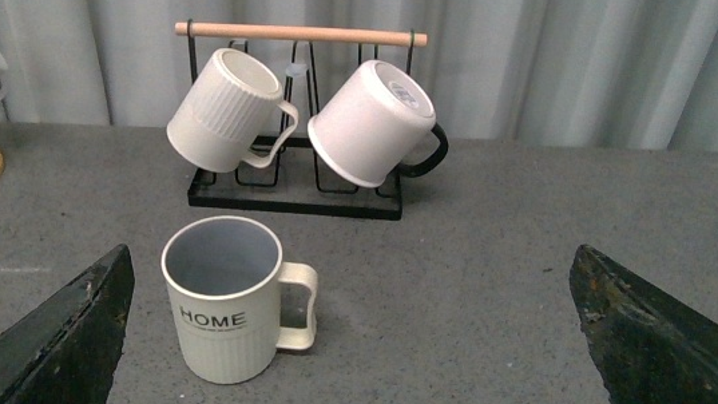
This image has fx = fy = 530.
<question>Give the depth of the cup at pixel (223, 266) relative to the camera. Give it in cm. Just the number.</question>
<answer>42.9</answer>
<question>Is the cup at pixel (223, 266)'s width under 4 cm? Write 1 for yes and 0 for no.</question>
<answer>0</answer>
